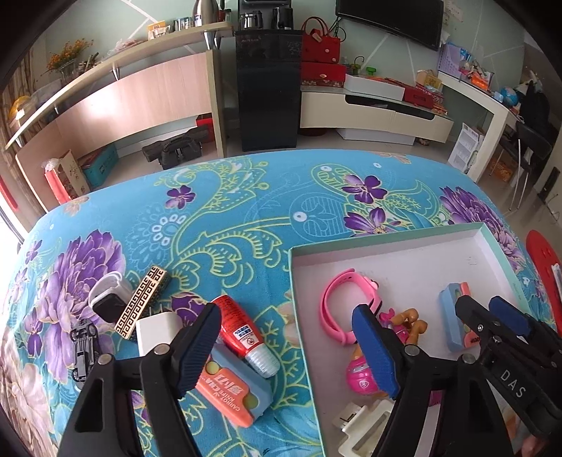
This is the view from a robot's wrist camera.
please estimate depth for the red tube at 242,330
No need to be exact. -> ~15 centimeters
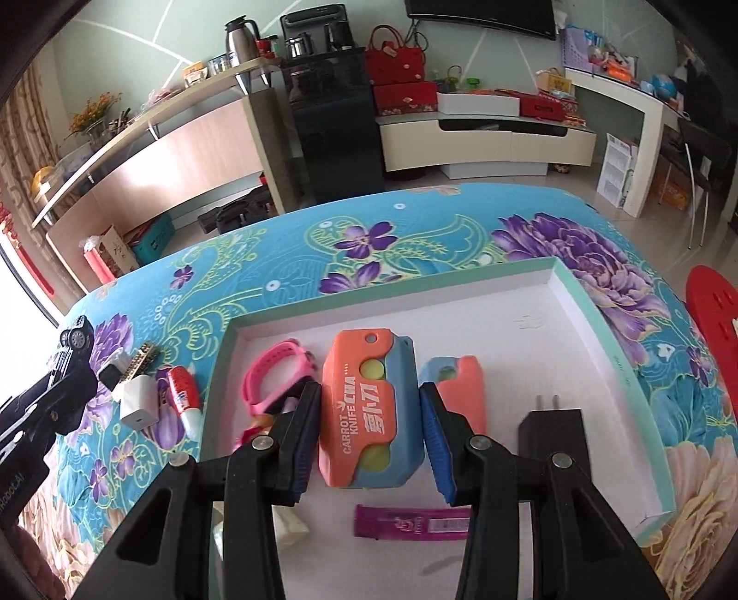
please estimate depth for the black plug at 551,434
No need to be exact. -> ~12 centimeters
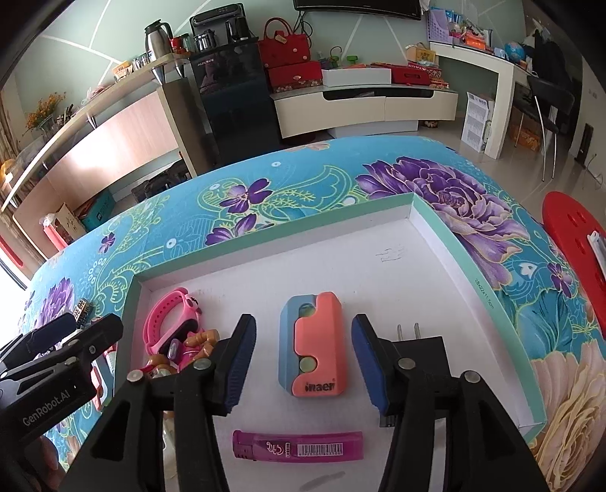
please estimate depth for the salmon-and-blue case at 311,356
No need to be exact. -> ~13 centimeters
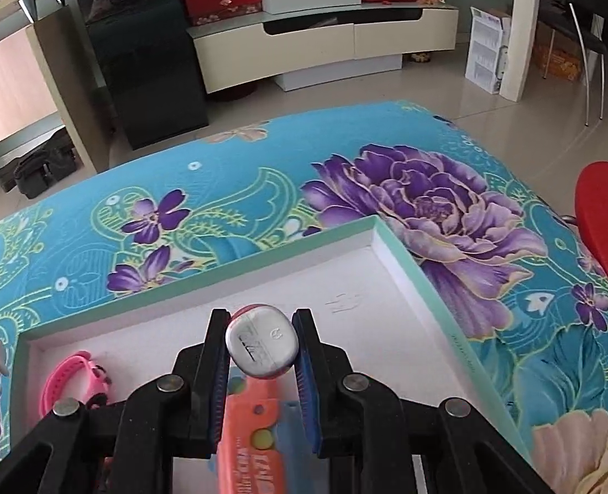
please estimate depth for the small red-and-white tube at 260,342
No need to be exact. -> ~9 centimeters
